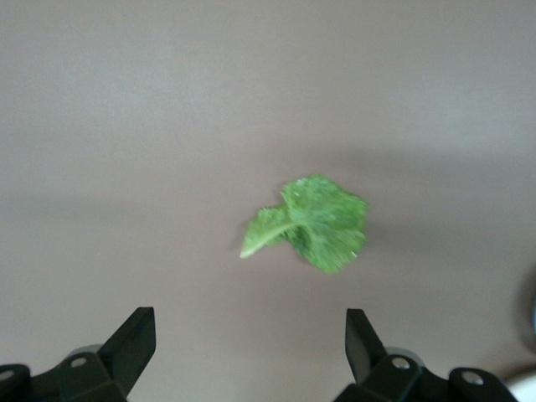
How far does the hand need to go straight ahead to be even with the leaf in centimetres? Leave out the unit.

26.5

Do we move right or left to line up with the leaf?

right

